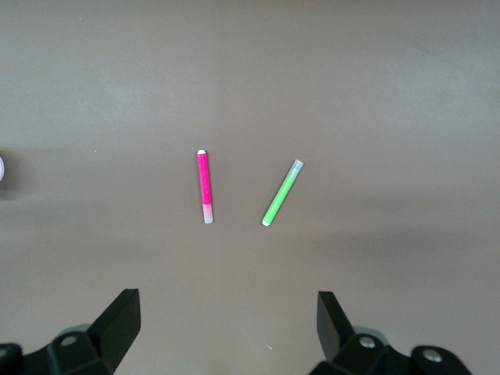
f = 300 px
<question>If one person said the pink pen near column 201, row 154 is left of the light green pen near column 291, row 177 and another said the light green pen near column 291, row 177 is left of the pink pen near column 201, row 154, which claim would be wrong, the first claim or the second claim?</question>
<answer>The second claim.</answer>
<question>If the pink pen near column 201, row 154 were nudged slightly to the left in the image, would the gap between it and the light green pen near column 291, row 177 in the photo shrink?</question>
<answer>No.</answer>
